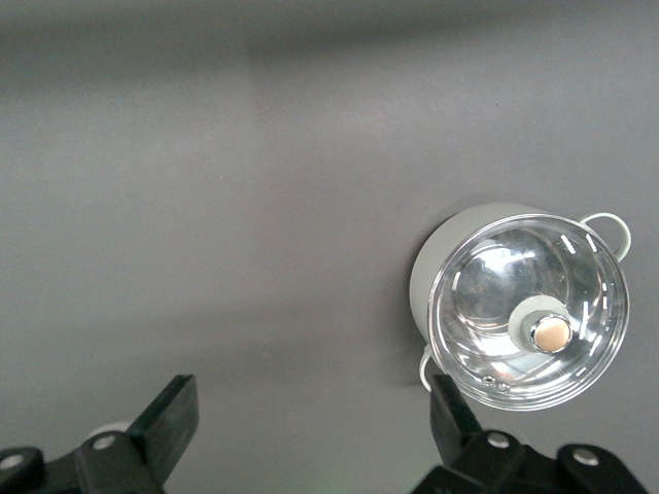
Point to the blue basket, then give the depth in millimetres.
This photo doesn't show any blue basket.
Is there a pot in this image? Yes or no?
yes
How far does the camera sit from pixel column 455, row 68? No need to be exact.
546mm
